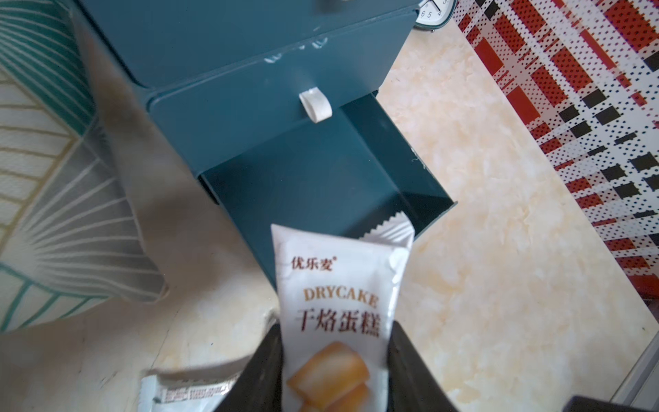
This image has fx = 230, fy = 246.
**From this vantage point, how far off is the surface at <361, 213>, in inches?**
About 10.7 inches.

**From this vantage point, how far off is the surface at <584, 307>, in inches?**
About 12.1 inches.

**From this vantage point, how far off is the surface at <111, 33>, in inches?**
About 2.9 inches.

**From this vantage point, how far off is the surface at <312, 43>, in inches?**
About 5.1 inches.

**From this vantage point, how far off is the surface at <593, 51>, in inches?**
About 13.4 inches.

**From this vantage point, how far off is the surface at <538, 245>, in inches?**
About 12.6 inches.

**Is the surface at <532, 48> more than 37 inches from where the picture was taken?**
No.

